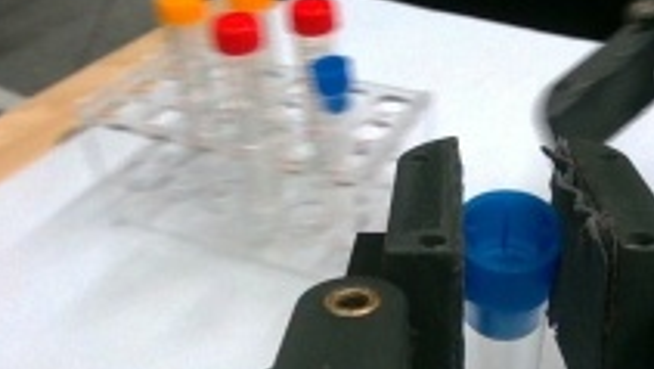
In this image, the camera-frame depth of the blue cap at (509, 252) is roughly 3.4in.
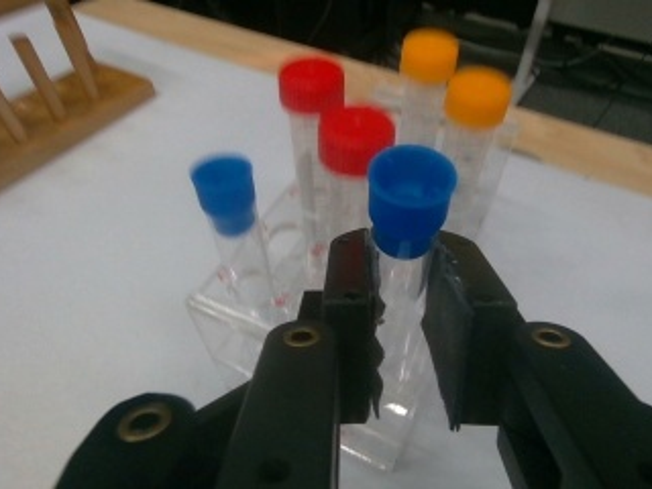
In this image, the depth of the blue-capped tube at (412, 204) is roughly 2.8in.
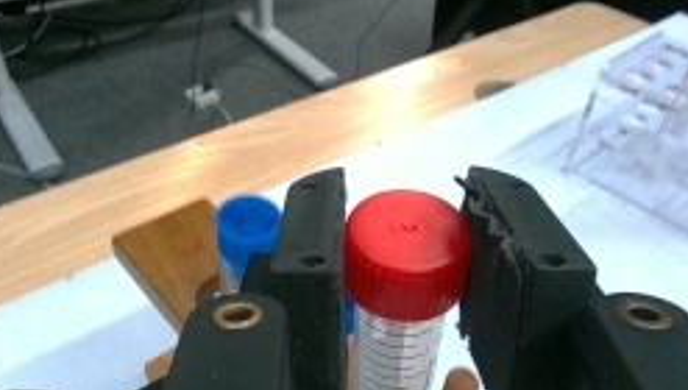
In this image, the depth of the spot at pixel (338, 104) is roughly 18.3in.
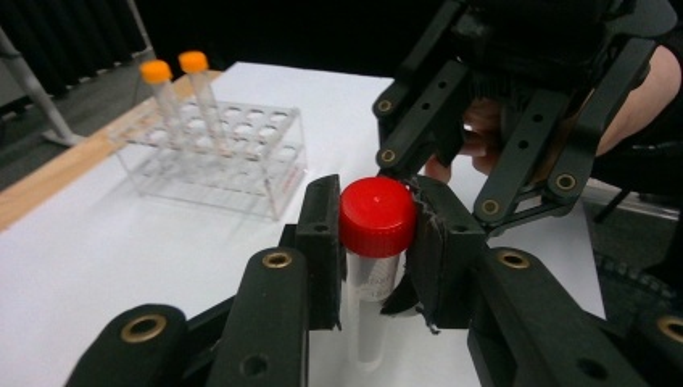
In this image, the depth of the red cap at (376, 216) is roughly 3.3in.
